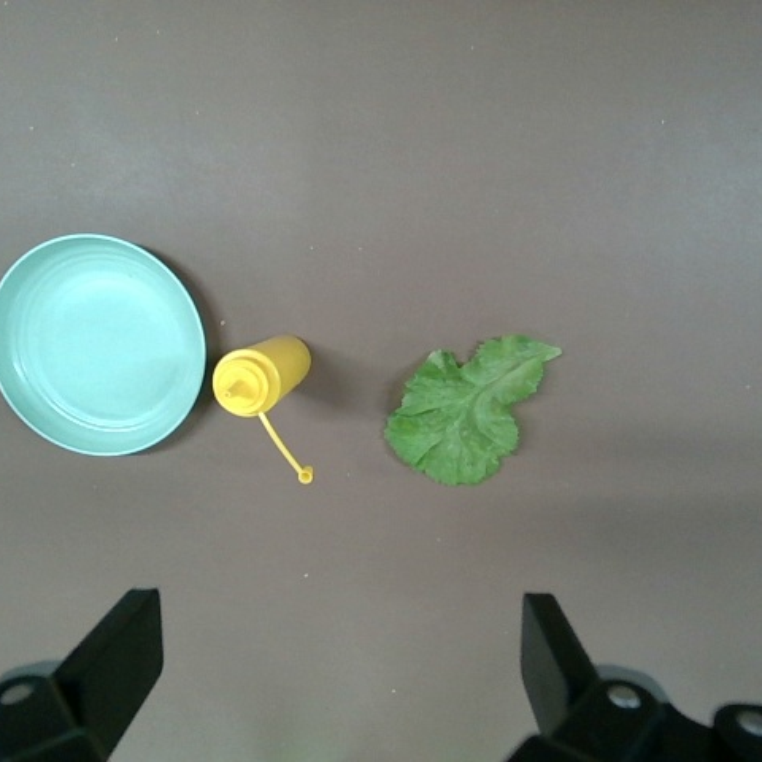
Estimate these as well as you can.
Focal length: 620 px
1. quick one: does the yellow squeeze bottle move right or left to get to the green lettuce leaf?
right
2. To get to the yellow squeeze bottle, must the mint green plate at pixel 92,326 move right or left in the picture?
right
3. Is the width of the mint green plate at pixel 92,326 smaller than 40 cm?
yes
